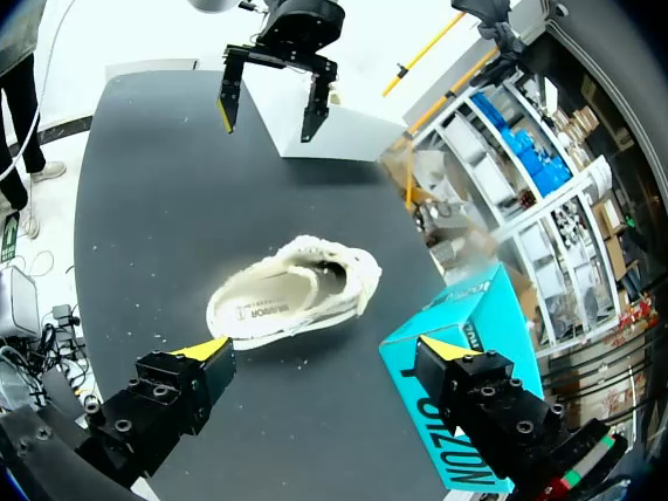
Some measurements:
> Find the depth of the surface at (163, 117).
346 mm.
> Which of the surface at (420, 303) and the surface at (143, 307) is the camera farther from?
The surface at (420, 303).
> The surface at (143, 307) and the surface at (264, 359): distance?
165 mm.
> Give me the depth of the surface at (125, 157).
276 mm.
